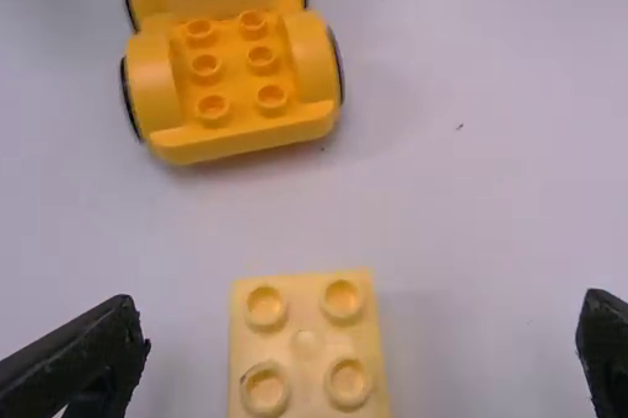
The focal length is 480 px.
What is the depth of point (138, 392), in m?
0.110
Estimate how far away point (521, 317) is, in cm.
12.5
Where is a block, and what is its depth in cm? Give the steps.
Position in the image: (307, 365)
Edges: (230, 351), (381, 351)
Size in the image = 381 - 230 = 151 px
True size ~ 3.0 cm
Distance from the camera = focal length * true size / size in the image = 480 * 3.0 / 151 = 9.5 cm
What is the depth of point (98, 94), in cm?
16.1
